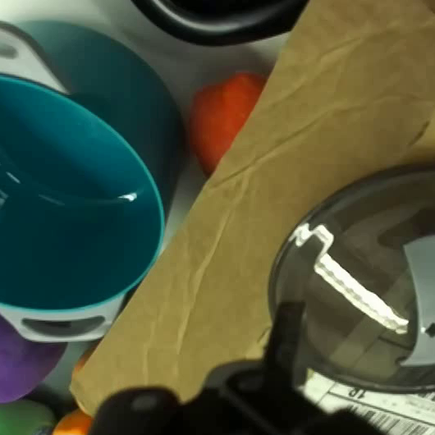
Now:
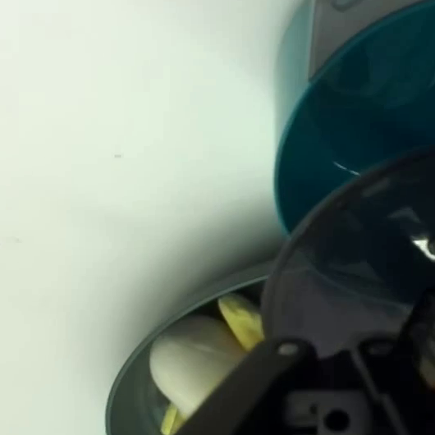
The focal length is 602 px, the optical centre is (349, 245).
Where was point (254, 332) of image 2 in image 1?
out of view
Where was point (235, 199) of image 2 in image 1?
out of view
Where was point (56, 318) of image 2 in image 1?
out of view
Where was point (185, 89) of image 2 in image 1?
out of view
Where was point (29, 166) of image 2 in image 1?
out of view
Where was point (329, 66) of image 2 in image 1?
out of view
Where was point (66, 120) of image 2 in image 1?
out of view
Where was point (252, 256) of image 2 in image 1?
out of view
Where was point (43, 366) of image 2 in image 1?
out of view
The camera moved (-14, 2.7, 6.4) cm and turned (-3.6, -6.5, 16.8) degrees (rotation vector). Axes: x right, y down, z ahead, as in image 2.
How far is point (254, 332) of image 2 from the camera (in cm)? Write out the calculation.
Same point in image 1: out of view, so can't triangulate
Depth by eye: about 28.9 cm
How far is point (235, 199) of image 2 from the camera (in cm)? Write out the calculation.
Same point in image 1: out of view, so can't triangulate
Depth by eye: about 28.1 cm
